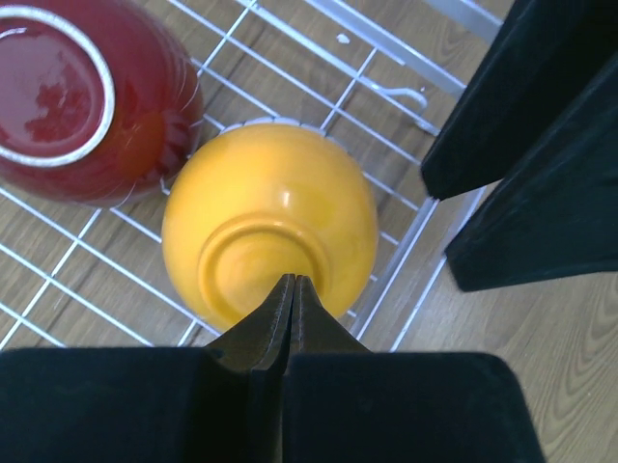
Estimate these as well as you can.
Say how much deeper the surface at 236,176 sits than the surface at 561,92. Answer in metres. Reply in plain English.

The depth of the surface at 236,176 exceeds that of the surface at 561,92 by 0.056 m.

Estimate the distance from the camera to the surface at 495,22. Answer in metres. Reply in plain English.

From the lens, the surface at 495,22 is about 0.186 m away.

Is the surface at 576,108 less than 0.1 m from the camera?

Yes.

